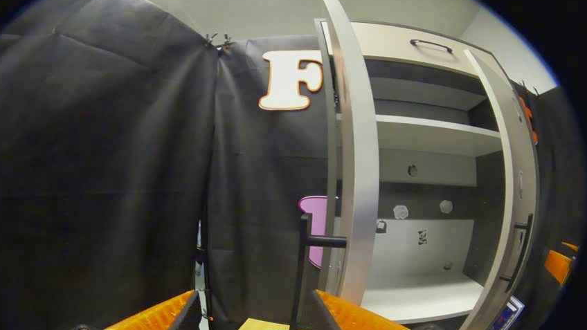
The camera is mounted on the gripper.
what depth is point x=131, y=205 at Somewhere near 14.6in.
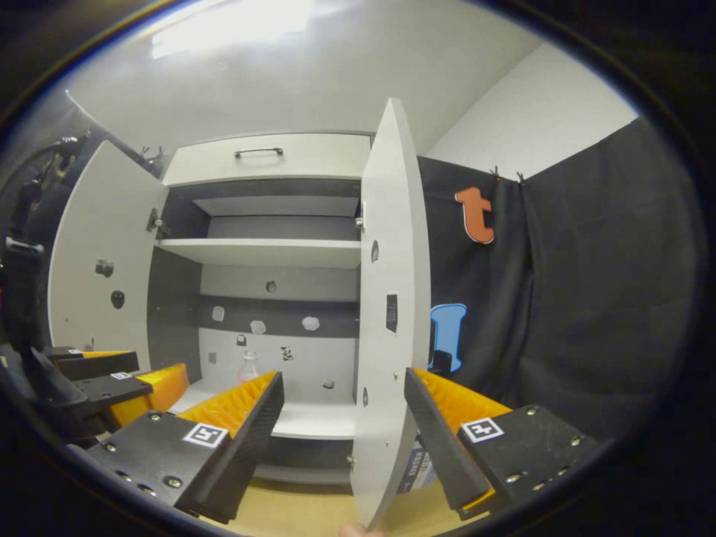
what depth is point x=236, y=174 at Somewhere near 19.4in.
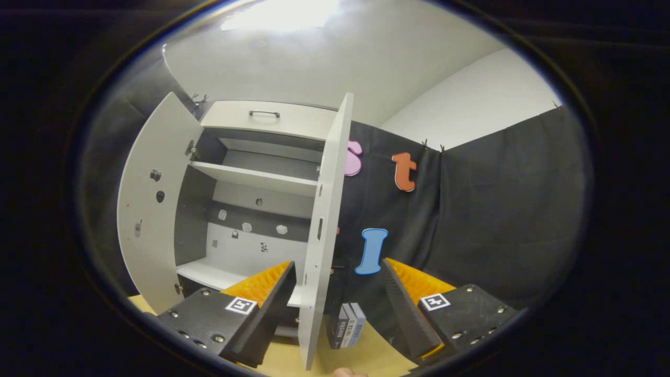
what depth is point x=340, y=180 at Somewhere near 11.0in.
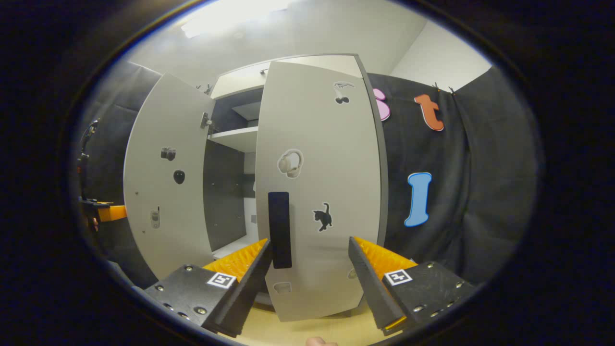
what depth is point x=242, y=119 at Somewhere near 26.7in.
